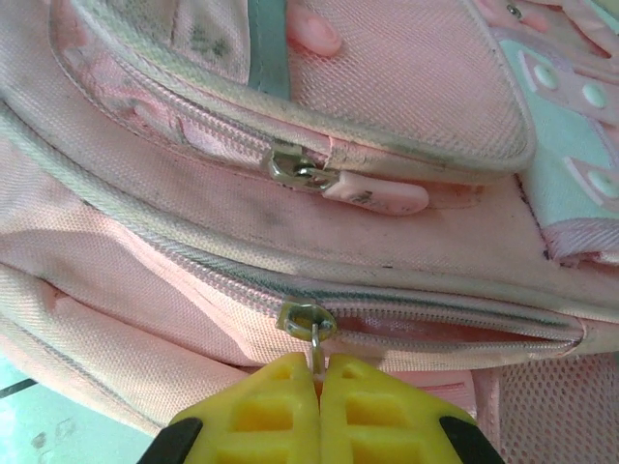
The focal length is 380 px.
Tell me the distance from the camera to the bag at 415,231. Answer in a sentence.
From where the picture was taken, the bag at 415,231 is about 11.1 centimeters away.
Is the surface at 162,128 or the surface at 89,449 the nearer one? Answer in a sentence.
Of the surface at 162,128 and the surface at 89,449, the shallower in depth is the surface at 162,128.
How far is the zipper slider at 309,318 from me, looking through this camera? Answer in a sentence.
The distance from the camera to the zipper slider at 309,318 is 8.9 centimeters.
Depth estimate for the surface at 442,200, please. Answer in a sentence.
In this image, the depth of the surface at 442,200 is roughly 12.1 centimeters.
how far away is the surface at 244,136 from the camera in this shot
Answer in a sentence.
The surface at 244,136 lies at roughly 9.2 centimeters from the camera.
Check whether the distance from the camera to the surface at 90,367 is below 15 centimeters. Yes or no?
Yes
